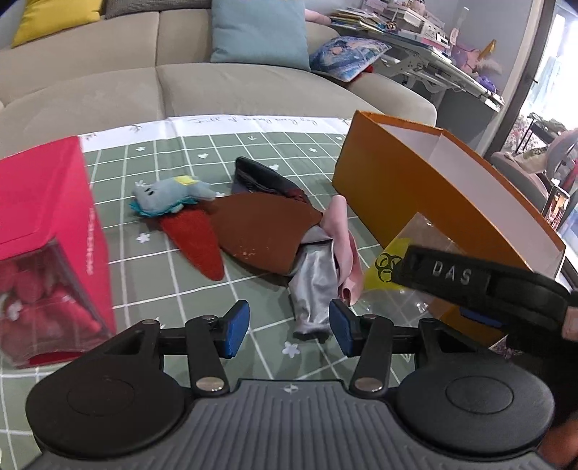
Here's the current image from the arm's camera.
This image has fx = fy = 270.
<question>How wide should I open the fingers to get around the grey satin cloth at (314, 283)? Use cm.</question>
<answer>3.8</answer>
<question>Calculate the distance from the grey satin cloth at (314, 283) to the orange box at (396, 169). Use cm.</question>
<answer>15.3</answer>
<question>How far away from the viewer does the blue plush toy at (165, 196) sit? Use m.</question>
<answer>0.244</answer>
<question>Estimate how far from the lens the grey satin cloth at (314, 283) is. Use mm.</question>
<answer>212</answer>
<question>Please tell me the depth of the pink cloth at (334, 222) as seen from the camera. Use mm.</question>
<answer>227</answer>
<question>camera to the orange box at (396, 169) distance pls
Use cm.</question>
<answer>26.2</answer>
